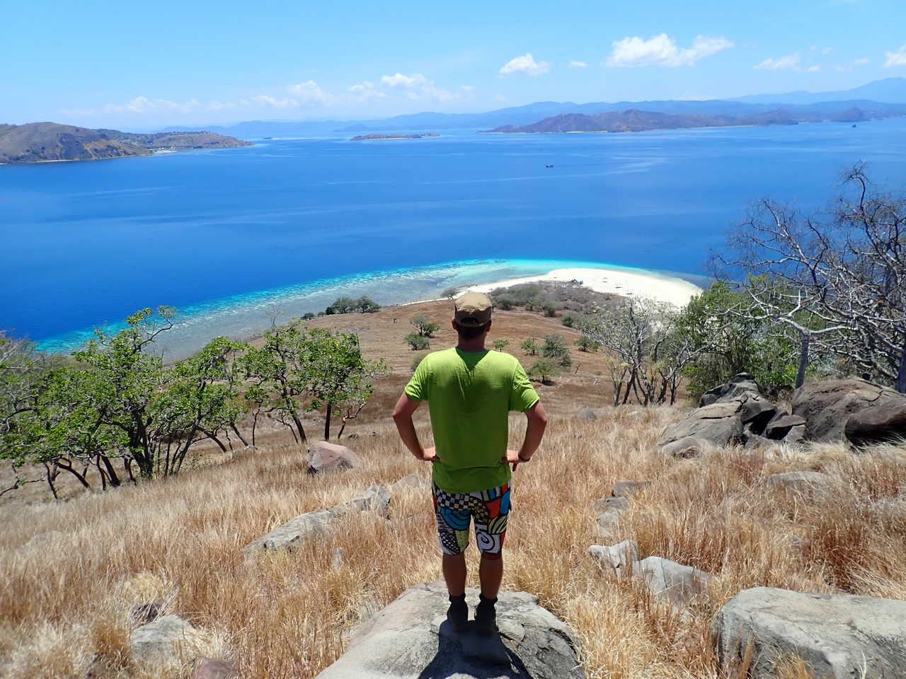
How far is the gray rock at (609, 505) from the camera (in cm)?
575.8
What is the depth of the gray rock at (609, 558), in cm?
407.4
